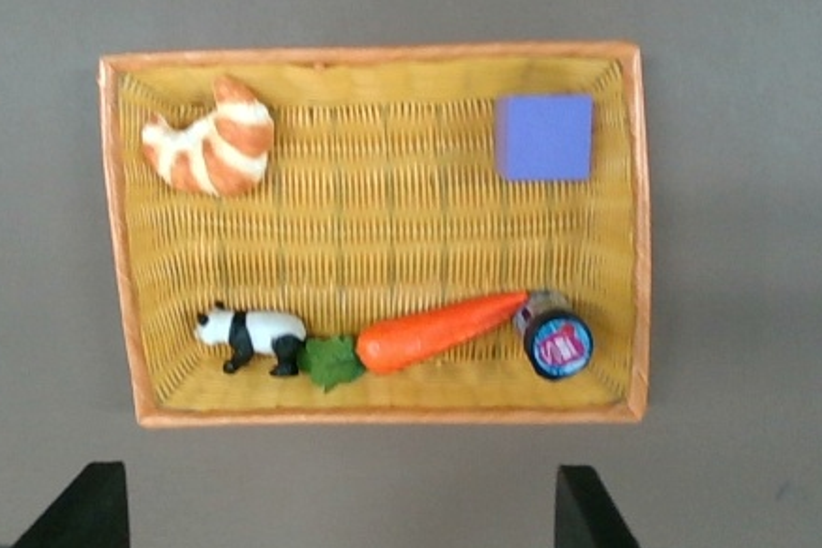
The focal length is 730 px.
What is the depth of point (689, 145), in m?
0.590
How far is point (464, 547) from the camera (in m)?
0.640
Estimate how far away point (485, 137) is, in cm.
58.7
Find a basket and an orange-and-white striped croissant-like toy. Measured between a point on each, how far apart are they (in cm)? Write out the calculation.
Basket: pixel (383, 214), depth ~ 59.9 cm
Orange-and-white striped croissant-like toy: pixel (216, 158), depth ~ 54.6 cm
Difference in the image plane ~ 13.2 cm
Depth difference = 59.9 - 54.6 = 5.3 cm
Straight-line distance = sqrt(difference in the image plane**2 + depth difference**2) = sqrt(13.2**2 + 5.3**2) = 14.2 cm
